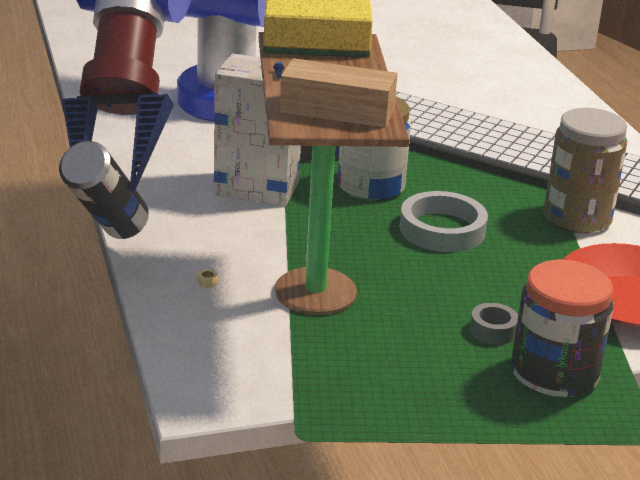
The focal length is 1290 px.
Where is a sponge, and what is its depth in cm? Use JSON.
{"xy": [318, 27], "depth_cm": 126.7}
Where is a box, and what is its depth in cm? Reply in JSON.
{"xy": [247, 138], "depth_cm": 147.8}
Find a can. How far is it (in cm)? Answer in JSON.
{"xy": [103, 189], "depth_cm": 128.3}
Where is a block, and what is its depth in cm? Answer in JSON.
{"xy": [338, 92], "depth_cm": 114.2}
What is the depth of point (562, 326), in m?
1.173
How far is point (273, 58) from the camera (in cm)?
127.1
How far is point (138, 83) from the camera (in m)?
1.351
